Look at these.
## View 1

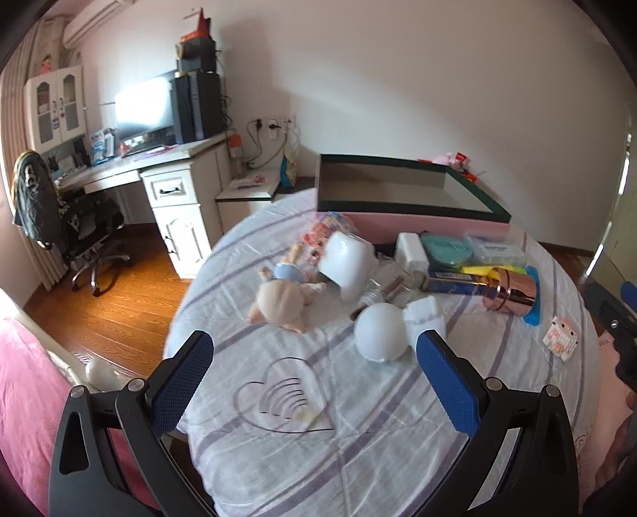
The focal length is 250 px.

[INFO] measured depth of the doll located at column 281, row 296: 191 mm
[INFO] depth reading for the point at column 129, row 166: 883 mm
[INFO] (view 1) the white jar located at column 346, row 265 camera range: 216 mm
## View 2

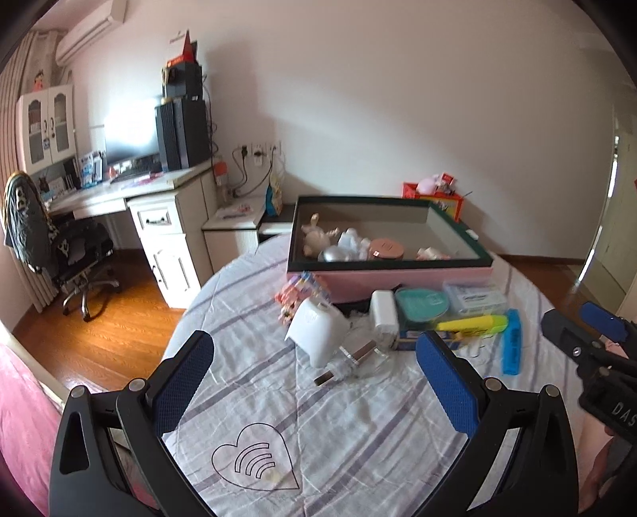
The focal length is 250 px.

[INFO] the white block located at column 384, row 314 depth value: 233 mm
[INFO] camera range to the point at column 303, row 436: 159 mm
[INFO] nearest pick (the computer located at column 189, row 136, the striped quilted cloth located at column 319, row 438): The striped quilted cloth
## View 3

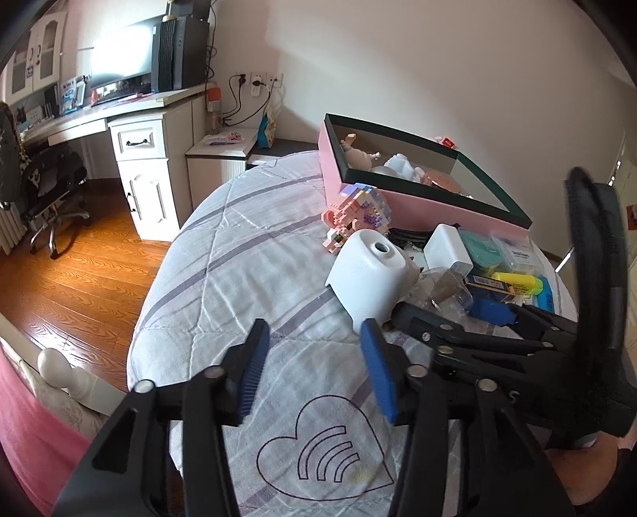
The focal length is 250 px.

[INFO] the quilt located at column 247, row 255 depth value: 179 mm
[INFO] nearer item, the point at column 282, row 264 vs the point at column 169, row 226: The point at column 282, row 264
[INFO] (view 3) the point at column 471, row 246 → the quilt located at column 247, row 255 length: 206 mm
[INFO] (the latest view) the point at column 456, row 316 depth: 165 mm
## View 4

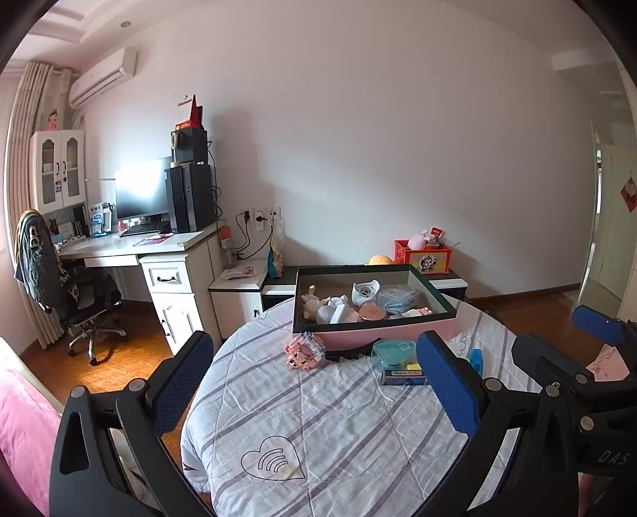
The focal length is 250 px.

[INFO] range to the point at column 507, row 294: 1657 mm
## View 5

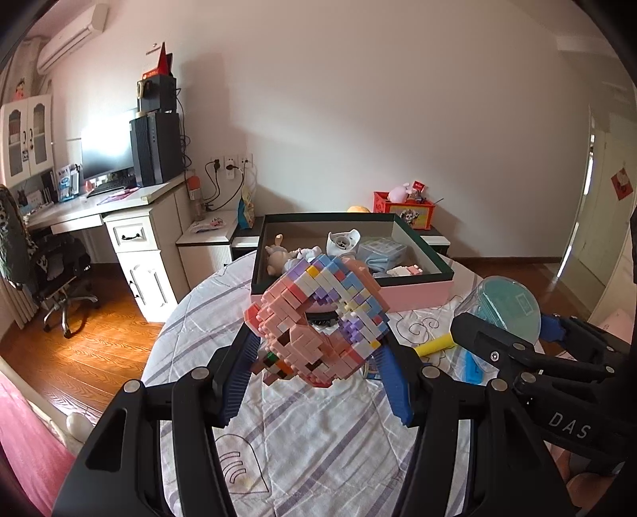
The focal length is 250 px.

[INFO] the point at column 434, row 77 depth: 1070 mm
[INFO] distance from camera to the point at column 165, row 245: 1019 mm
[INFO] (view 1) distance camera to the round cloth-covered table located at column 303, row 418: 138 mm
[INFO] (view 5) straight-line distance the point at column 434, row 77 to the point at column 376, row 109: 498 mm
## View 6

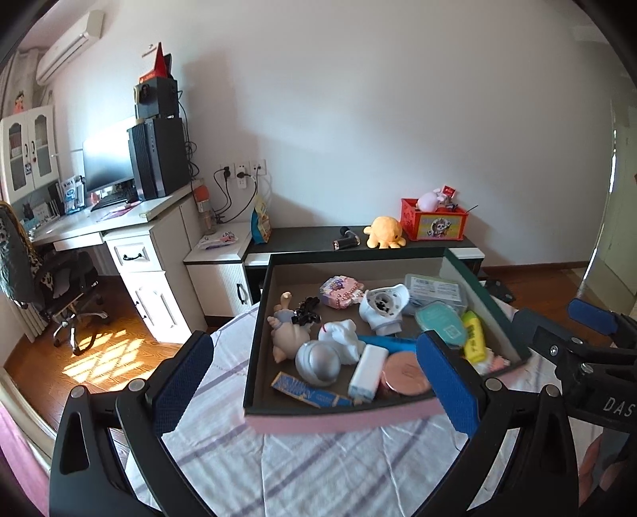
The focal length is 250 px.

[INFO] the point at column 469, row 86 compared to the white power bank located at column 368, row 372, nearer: The white power bank located at column 368, row 372
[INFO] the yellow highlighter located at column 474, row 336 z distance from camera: 221 mm
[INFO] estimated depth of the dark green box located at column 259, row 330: 231 mm
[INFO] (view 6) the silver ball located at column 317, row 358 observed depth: 212 mm
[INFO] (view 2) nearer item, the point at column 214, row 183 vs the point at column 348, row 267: The point at column 348, row 267
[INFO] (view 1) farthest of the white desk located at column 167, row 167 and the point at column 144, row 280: The point at column 144, row 280
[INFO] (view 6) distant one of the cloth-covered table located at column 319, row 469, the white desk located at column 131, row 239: The white desk
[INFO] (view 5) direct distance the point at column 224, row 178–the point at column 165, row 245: 544 mm
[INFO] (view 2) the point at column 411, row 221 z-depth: 486 mm
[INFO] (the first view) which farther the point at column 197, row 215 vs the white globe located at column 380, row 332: The point at column 197, row 215
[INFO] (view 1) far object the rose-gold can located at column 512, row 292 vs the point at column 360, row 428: The rose-gold can located at column 512, row 292
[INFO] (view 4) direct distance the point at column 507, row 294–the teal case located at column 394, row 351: 2086 mm
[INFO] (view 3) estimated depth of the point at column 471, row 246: 203 mm
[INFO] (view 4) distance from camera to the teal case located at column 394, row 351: 334 mm
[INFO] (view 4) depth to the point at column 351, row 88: 1240 mm
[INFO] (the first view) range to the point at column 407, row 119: 1164 mm
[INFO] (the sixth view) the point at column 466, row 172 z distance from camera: 1172 mm
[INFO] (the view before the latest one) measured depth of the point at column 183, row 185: 1165 mm
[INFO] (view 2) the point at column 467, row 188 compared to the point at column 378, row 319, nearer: The point at column 378, row 319
